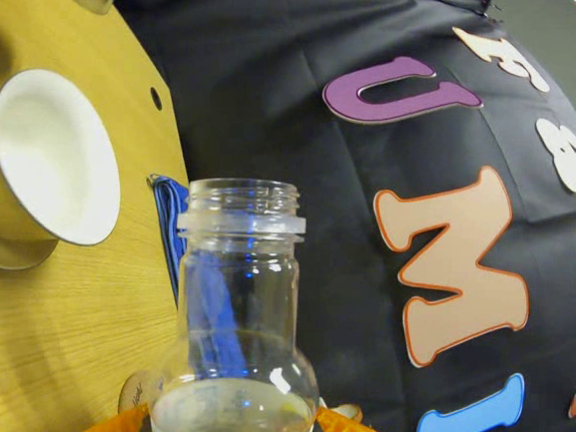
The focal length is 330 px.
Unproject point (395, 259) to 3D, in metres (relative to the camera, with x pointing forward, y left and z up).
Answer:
(0.560, -0.200, -0.084)

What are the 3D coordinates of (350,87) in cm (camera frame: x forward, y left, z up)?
(68.4, -15.5, 34.4)

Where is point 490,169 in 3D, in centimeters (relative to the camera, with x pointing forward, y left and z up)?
(61.8, -46.5, 14.1)

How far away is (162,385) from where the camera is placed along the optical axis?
85 mm

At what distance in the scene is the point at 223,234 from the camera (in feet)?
0.293

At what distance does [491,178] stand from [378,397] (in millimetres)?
569

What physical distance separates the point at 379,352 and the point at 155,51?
993mm

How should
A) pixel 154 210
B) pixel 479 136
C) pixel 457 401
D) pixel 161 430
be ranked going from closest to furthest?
pixel 161 430
pixel 154 210
pixel 457 401
pixel 479 136

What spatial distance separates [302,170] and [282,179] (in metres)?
0.047

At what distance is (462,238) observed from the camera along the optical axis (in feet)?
1.858

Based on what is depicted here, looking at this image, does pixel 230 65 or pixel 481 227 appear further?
pixel 230 65

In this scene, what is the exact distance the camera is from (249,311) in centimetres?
8.9

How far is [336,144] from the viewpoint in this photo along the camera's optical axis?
644 mm

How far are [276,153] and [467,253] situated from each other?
444 millimetres

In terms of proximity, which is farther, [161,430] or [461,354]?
[461,354]

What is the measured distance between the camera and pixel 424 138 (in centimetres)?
64.3

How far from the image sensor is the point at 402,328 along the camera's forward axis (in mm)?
522

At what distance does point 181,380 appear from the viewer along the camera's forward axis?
0.082m

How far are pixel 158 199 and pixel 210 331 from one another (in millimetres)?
352

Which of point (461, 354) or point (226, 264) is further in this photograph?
point (461, 354)

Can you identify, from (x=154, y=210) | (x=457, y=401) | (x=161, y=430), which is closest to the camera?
(x=161, y=430)

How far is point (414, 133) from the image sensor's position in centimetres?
64.6

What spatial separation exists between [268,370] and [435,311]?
543 mm
